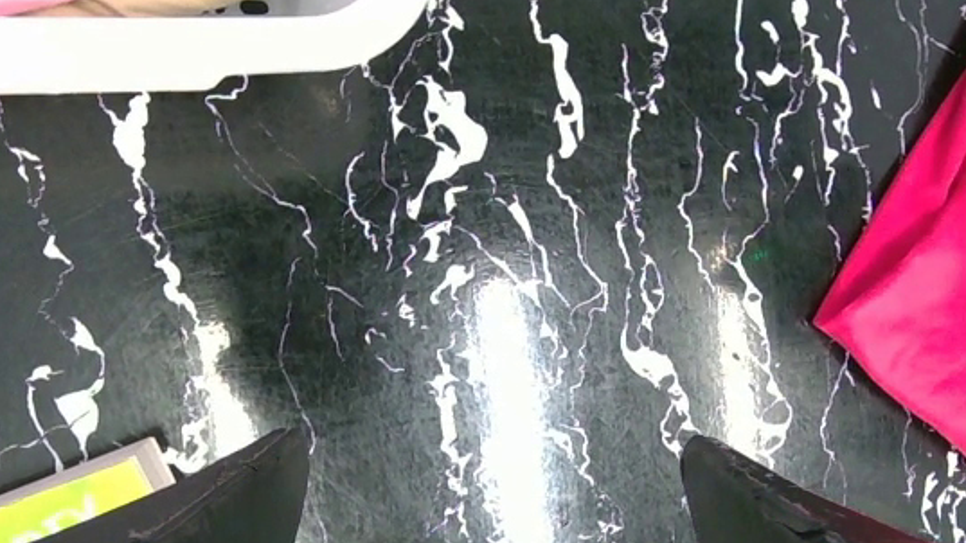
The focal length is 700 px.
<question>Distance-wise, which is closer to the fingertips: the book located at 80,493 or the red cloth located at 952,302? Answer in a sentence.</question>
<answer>Of the book located at 80,493 and the red cloth, the one with less distance to the fingertips is the book.</answer>
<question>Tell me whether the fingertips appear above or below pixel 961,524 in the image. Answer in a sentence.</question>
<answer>The fingertips appear above pixel 961,524 in the image.</answer>
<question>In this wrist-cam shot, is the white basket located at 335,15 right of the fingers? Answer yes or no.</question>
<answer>no</answer>
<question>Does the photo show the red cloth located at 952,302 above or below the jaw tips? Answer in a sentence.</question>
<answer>In the photo, the red cloth located at 952,302 is above the jaw tips.</answer>
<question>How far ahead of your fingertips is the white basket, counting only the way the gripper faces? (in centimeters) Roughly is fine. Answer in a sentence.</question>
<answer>Measured along the approach axis, the fingertips are short of the white basket by 11 cm.</answer>
